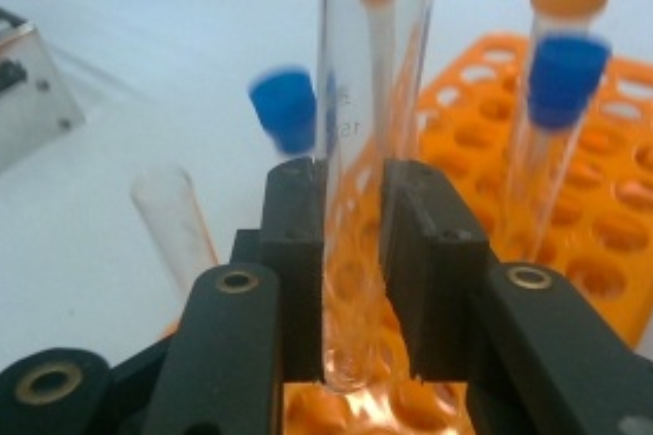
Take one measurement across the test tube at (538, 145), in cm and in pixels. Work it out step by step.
Actual size ≈ 1.4 cm
Opposite edges: (518, 138), (569, 156)
Apparent size = √((569 − 518)² + (156 − 138)²) = 54 px
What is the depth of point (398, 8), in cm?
7.3
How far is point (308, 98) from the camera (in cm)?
12.7
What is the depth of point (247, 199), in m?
0.29
